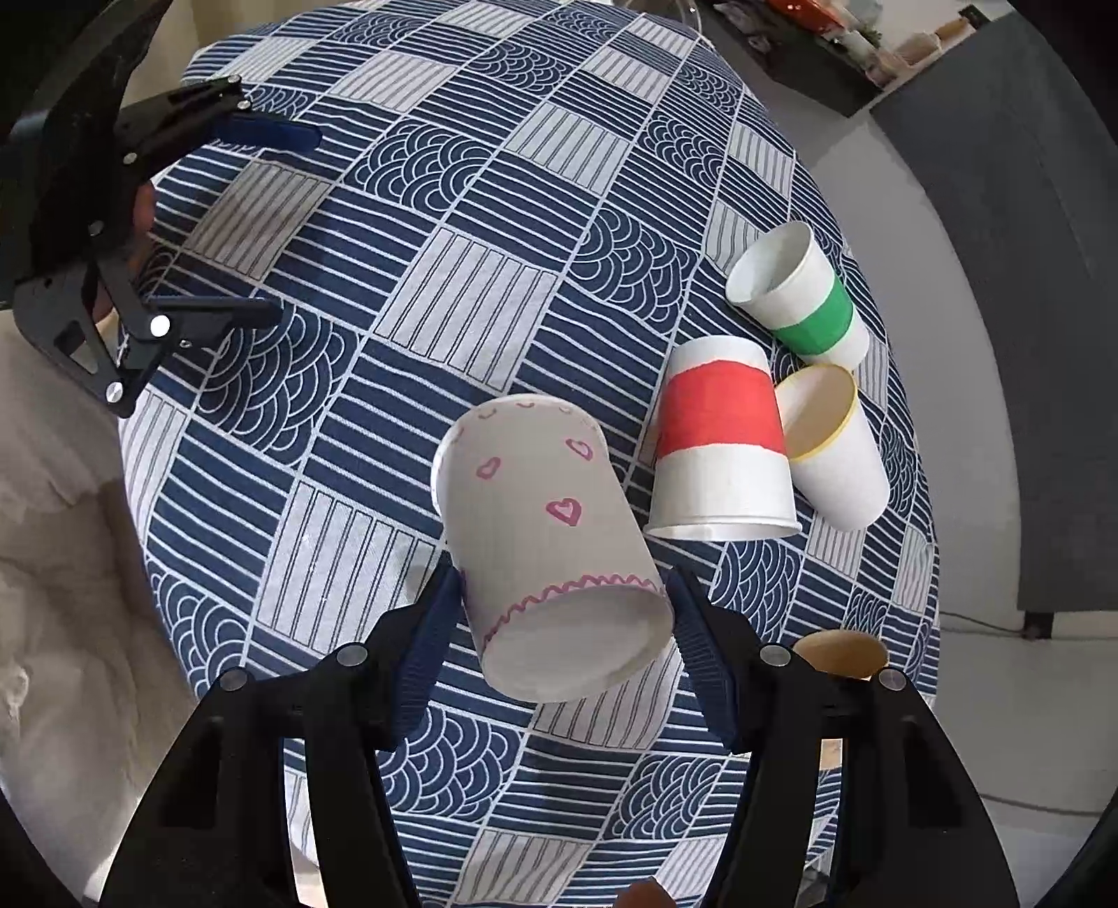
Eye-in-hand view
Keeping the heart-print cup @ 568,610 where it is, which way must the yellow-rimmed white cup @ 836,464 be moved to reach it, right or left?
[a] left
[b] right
[a]

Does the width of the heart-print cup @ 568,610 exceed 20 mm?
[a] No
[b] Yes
[b]

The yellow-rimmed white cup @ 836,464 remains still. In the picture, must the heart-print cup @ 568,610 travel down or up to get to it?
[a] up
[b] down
[a]

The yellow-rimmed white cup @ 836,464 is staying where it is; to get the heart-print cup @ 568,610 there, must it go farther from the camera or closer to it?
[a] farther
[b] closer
[a]

